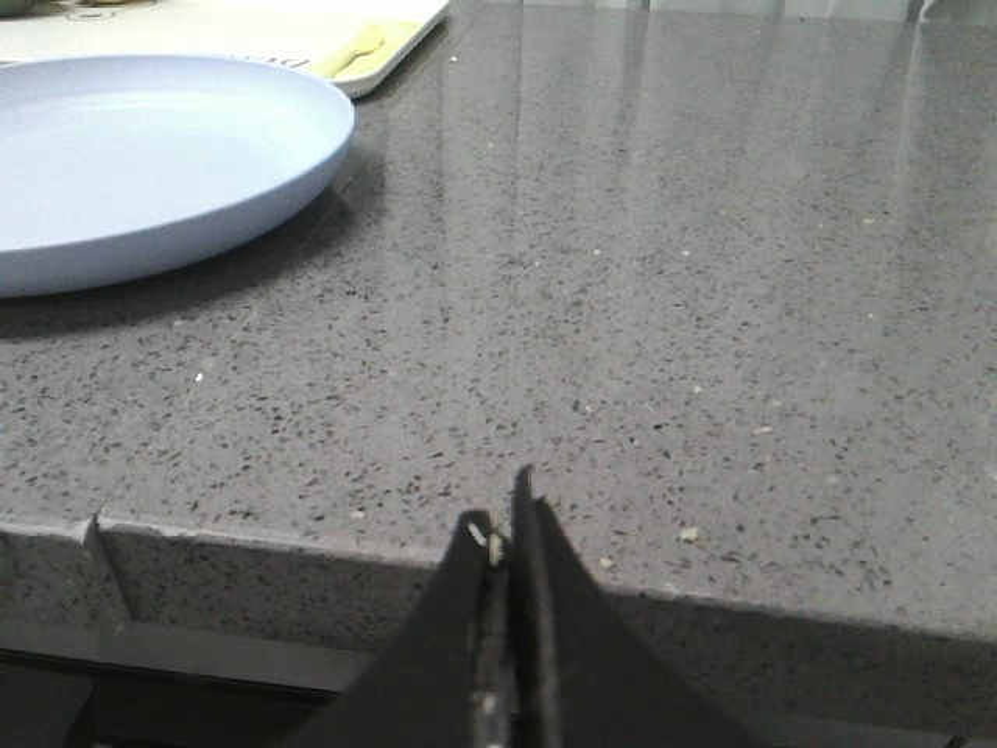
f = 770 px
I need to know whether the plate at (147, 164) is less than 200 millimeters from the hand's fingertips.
no
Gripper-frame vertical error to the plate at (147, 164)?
29 millimeters up
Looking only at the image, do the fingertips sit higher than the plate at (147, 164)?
no
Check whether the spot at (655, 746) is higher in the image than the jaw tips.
no
